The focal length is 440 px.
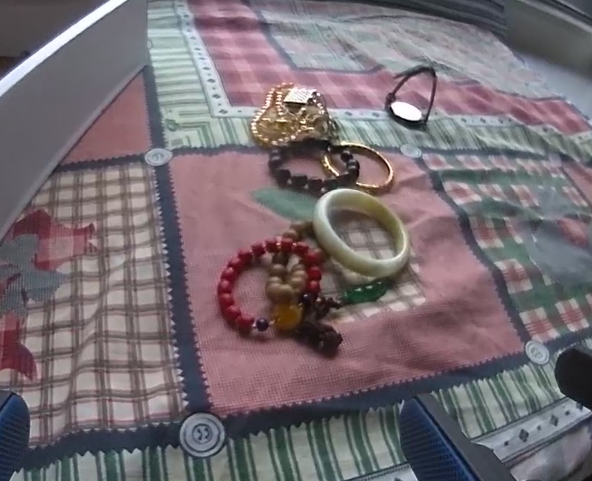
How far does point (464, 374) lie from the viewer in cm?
27.0

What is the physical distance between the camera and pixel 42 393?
7.91 inches

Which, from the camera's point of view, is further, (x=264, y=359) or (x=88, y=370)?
(x=264, y=359)

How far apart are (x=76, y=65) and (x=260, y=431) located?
304 mm

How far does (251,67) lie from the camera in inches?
19.67

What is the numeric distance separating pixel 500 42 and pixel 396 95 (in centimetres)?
48.2

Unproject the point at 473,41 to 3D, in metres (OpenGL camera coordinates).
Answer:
(0.361, 0.385, -0.759)

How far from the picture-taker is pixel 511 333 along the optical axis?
30.5 centimetres

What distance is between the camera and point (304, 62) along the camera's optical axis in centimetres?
53.6

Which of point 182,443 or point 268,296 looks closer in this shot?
point 182,443

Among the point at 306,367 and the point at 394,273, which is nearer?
the point at 306,367

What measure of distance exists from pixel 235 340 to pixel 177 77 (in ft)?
1.065

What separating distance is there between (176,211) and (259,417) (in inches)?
6.43

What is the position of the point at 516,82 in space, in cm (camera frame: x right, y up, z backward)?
(40.1, 27.8, -68.4)

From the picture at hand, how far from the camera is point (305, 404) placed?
22.8 cm

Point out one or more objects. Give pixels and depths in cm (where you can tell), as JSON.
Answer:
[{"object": "gold bangle", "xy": [360, 166]}, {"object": "dark bead bracelet", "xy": [310, 166]}, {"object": "pale jade bangle", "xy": [361, 241]}, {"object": "patchwork cloth", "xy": [539, 226], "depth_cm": 40.3}, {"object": "red bead bracelet", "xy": [268, 285]}, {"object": "watch", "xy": [412, 101], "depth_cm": 50.7}]

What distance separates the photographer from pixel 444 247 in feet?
1.151

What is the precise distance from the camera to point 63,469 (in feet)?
0.553
